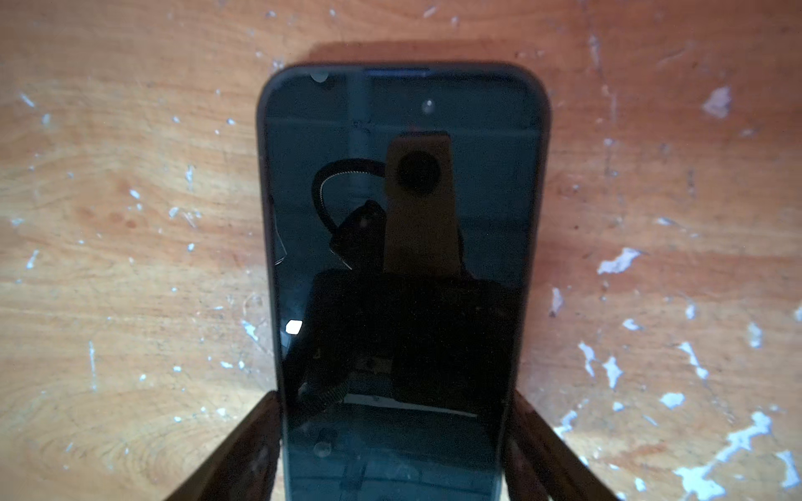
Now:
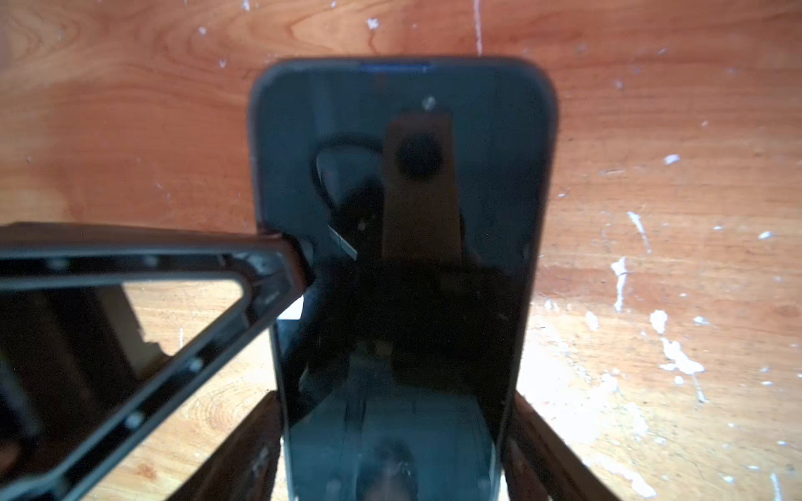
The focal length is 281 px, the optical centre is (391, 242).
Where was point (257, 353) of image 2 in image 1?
[218, 381]
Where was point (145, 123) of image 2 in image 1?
out of view
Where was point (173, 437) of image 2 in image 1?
[91, 496]
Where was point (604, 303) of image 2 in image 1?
[782, 310]
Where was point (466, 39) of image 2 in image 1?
out of view
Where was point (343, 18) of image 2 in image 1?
out of view
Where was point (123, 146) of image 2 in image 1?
out of view
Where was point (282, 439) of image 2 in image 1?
on the gripper
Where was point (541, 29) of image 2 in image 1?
out of view
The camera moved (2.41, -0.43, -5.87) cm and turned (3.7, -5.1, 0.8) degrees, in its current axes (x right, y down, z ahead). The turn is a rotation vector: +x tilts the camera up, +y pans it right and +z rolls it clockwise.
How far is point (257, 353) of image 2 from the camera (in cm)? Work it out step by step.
In image 1: (218, 381)
Lens distortion: small, but non-square pixels can throw off triangulation
Estimated depth ≈ 16.8 cm
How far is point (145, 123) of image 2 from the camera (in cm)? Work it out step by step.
In image 1: out of view, so can't triangulate
Estimated depth ≈ 15.7 cm
